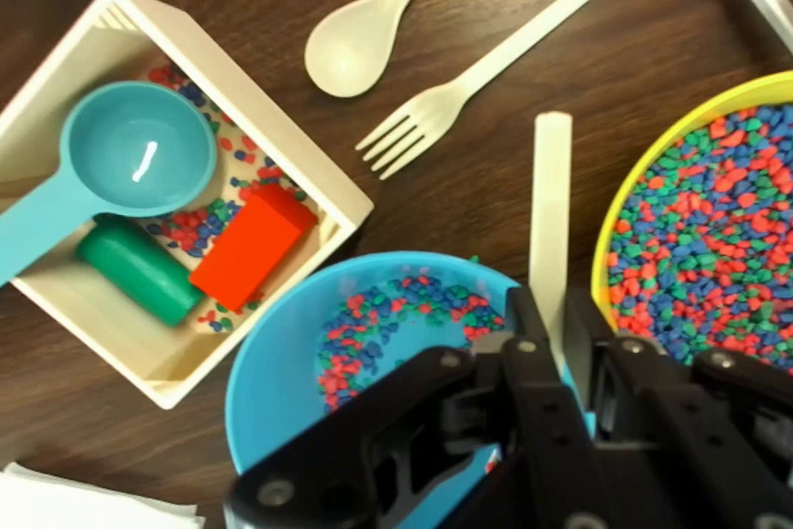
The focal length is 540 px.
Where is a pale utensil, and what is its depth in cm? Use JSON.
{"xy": [348, 48], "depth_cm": 26.5}
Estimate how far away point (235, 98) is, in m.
0.229
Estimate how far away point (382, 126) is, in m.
0.273
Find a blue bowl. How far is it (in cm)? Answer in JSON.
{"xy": [273, 399], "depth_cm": 27.8}
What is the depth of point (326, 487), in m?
0.085
